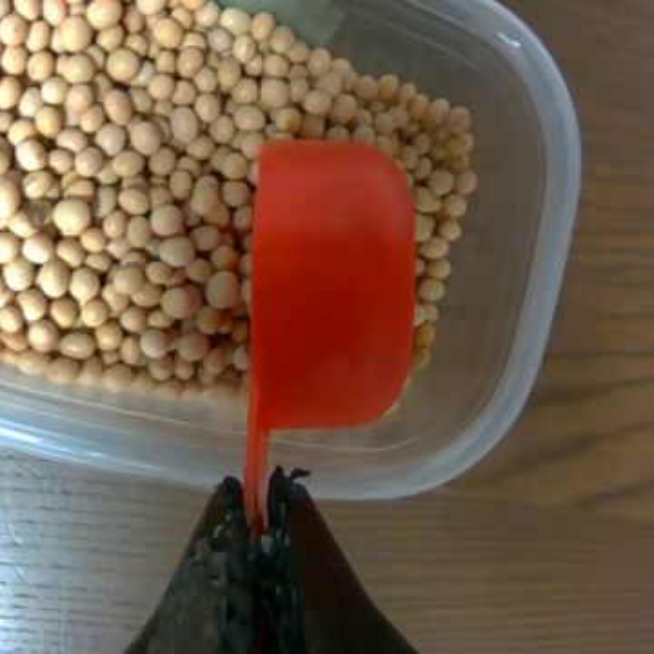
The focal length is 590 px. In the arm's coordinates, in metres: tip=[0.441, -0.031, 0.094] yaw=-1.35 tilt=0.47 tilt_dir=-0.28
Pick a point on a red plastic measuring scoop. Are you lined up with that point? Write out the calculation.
Red plastic measuring scoop: pixel (333, 253)
Spot straight below the gripper: (202, 477)
Error right in the picture ≈ 0.017 m
Error up in the picture ≈ 0.046 m
Picture right, in the arm's axes = (cos(yaw), sin(yaw)) = (cos(-1.35), sin(-1.35)) = (0.219, -0.976)
Picture up, in the arm's axes = (-sin(yaw), cos(yaw)) = (0.976, 0.219)
Move = error right × picture right + error up × picture up = 0.017 × (0.219, -0.976) + 0.046 × (0.976, 0.219) = (0.049, -0.007) m
Target = tip + move = (0.441, -0.031) + (0.049, -0.007) = (0.490, -0.038) m
Distance to move = √(0.049² + (-0.007)²) = 0.049 m
Lined up (within 0.02 m)? 0.049 ≥ 0.02, so no
